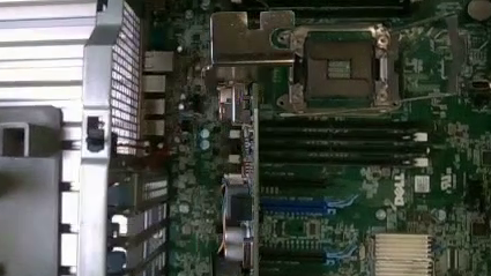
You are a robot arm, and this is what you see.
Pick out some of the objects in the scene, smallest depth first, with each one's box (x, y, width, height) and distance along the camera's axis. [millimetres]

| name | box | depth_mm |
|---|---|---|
| blue plastic part | [106, 251, 21, 23] | 277 |
| blue plastic part | [107, 184, 25, 24] | 279 |

